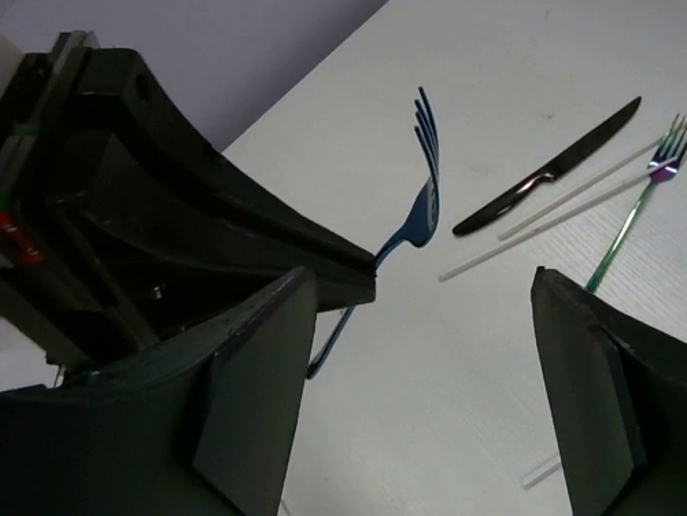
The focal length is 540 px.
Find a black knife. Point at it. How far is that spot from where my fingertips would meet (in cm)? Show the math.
Where the fingertips would meet: at (421, 279), depth: about 14.9 cm
Black knife: at (580, 150), depth: about 49.9 cm
Forward = object depth - fingertip depth = 49.9 - 14.9 = 35.0 cm
Right of the fingertips: about 14.7 cm
Down from the fingertips: about -7.0 cm
Distance = sqrt(forward^2 + right^2 + down^2) = sqrt(35.0^2 + 14.7^2 + (-7.0)^2) = 38.6 cm
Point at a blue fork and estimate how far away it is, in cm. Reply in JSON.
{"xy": [421, 223], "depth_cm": 19.0}
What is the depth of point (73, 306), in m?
0.145
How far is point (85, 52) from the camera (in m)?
0.154
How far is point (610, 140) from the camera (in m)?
0.496
